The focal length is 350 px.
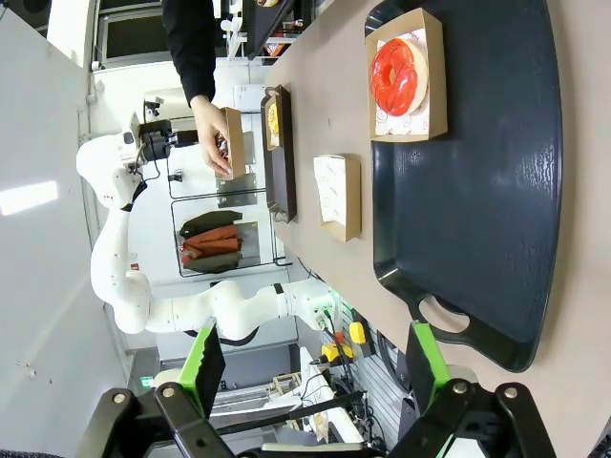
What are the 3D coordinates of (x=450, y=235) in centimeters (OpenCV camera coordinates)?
(16.0, -0.2, 36.4)

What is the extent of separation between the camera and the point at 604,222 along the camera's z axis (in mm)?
188

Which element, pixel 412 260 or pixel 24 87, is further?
pixel 24 87

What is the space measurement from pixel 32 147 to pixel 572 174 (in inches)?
126.11

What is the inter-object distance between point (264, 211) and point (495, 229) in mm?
4151

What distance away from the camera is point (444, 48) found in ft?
1.04

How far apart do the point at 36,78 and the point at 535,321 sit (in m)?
3.38

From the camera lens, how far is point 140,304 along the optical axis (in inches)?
34.20

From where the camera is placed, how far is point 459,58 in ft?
0.98

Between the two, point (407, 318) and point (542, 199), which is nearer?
point (542, 199)

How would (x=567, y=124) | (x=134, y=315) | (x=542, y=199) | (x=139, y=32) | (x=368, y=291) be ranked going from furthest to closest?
(x=139, y=32), (x=134, y=315), (x=368, y=291), (x=542, y=199), (x=567, y=124)

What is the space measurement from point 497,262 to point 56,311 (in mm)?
3239

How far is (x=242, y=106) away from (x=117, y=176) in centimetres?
360.7

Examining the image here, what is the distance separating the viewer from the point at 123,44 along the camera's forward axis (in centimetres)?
338.8

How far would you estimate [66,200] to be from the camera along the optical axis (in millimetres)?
2835

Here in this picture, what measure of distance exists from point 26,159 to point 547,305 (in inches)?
121.71

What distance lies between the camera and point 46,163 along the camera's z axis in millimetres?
2411

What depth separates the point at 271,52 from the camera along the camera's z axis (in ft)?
10.40

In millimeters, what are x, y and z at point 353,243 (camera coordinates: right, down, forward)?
(85, 12, 625)

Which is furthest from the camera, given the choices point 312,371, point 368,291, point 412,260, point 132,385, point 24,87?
point 132,385

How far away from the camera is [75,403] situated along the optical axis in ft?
7.88

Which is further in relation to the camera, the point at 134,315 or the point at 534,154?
the point at 134,315

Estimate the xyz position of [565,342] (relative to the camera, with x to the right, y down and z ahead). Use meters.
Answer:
(0.220, 0.089, 0.226)
